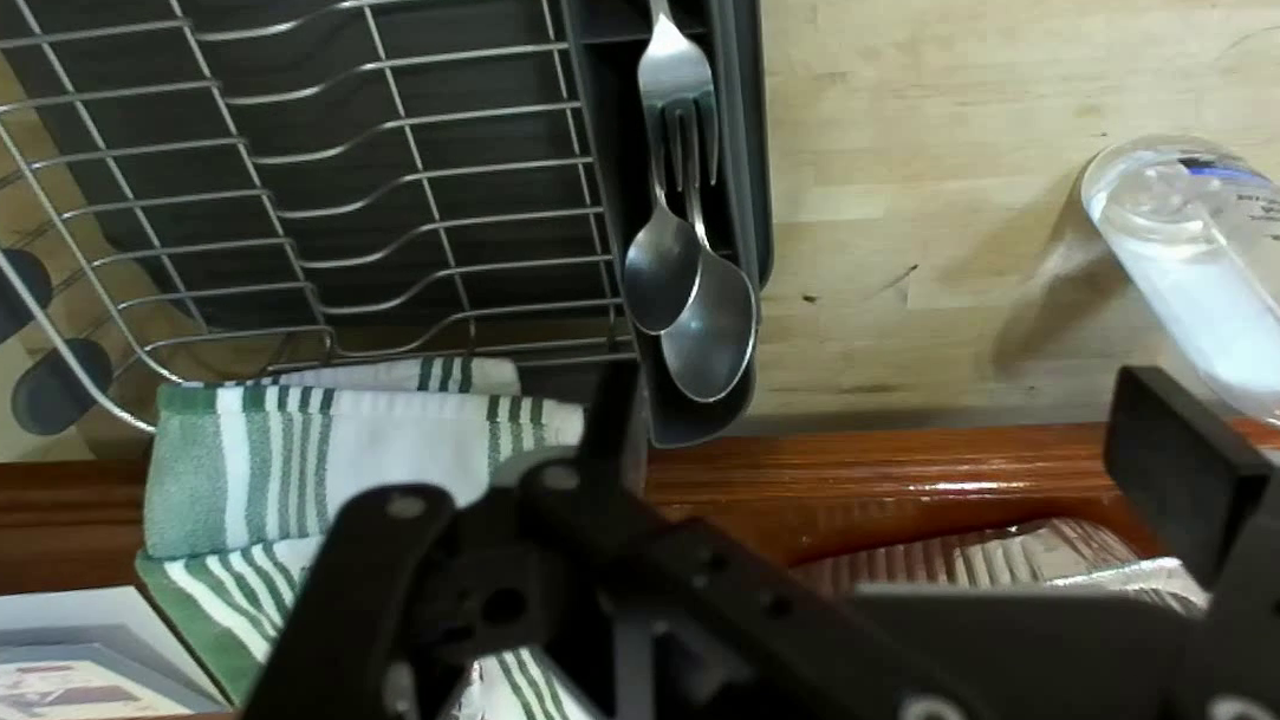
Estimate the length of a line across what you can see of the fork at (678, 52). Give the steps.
Real size ≈ 2.2 cm
Endpoints: (641, 58), (700, 49)
Size in the image = sqrt((700 - 641)^2 + (58 - 49)^2) = 60 px
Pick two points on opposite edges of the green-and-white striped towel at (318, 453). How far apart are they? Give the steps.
Real size ≈ 19.3 cm
Endpoints: (148, 585), (443, 358)
Size in the image = sqrt((443 - 148)^2 + (585 - 358)^2) = 372 px
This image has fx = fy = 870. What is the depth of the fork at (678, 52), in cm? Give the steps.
Depth = focal length * real size / size in the image = 870 * 2.2 / 60 = 31.9 cm
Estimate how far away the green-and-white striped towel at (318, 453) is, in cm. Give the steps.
Depth = focal length * real size / size in the image = 870 * 19.3 / 372 = 45.1 cm
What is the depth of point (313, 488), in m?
0.453
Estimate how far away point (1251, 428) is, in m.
0.446
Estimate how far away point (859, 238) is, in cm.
53.8
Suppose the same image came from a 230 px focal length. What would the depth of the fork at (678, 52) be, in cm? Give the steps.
Depth = focal length * real size / size in the image = 230 * 2.2 / 60 = 8.4 cm
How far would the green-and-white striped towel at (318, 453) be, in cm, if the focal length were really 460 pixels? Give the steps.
Depth = focal length * real size / size in the image = 460 * 19.3 / 372 = 23.9 cm
